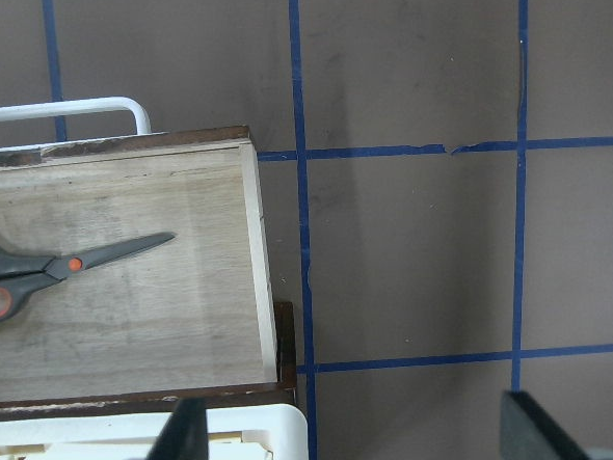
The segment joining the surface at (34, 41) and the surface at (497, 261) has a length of 529 mm.
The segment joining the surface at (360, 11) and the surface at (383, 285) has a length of 286 mm.
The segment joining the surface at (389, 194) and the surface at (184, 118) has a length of 227 mm.
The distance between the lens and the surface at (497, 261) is 526 mm.
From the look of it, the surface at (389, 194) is 510 mm from the camera.
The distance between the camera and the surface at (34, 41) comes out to 476 mm.
